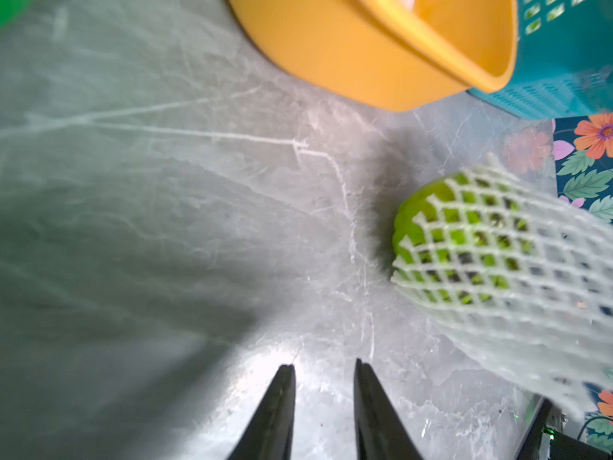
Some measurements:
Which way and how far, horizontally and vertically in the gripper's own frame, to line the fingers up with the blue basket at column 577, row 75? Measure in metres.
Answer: 0.189 m to the right and 0.099 m up.
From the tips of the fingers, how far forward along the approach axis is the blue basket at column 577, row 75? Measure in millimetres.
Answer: 161 mm.
